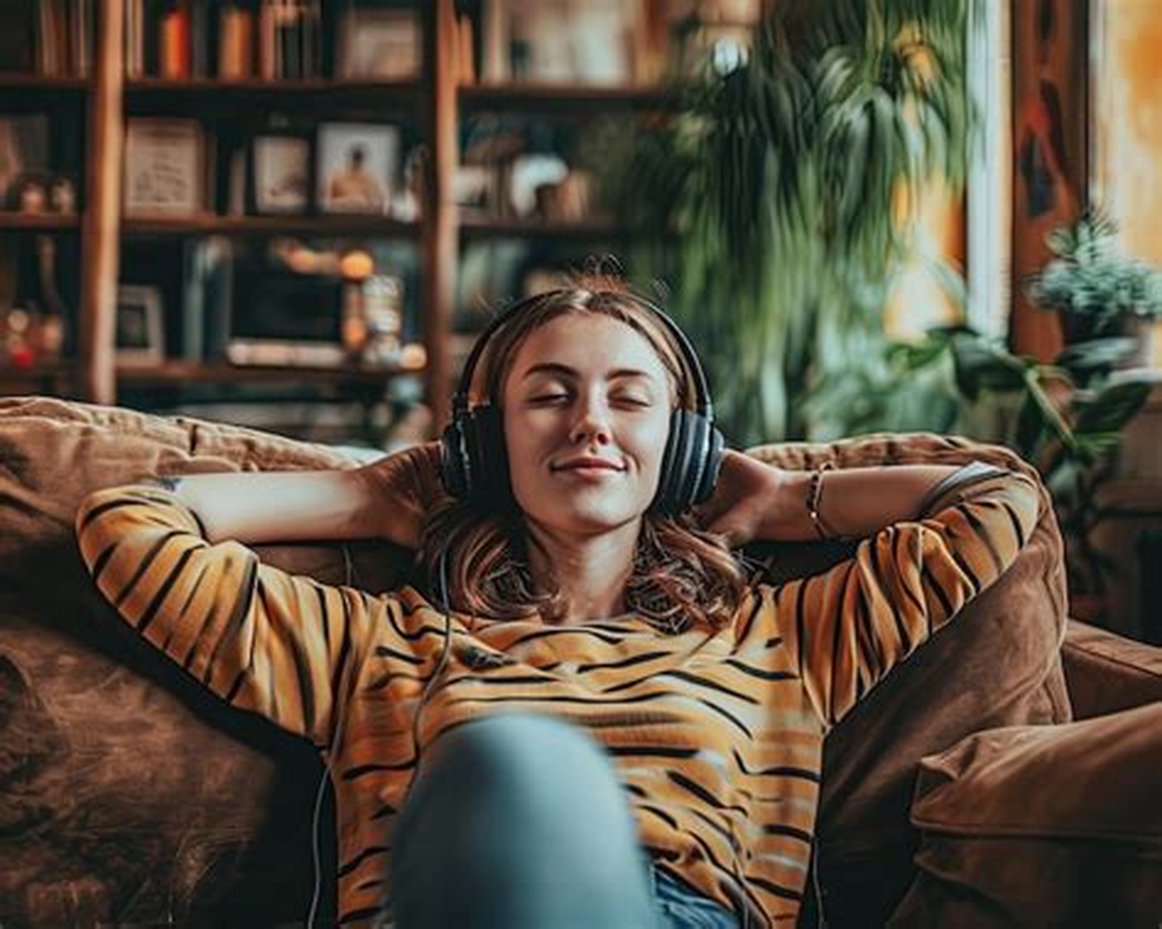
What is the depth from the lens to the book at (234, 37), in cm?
481.6
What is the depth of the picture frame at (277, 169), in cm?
489.8
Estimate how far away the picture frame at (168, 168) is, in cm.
485.2
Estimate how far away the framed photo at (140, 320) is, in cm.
489.8
